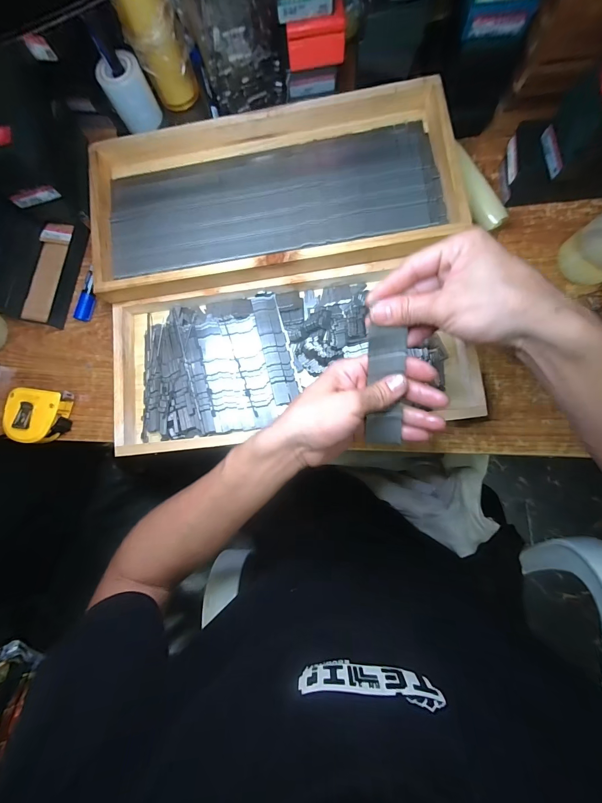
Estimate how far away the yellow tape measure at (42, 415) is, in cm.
40.9
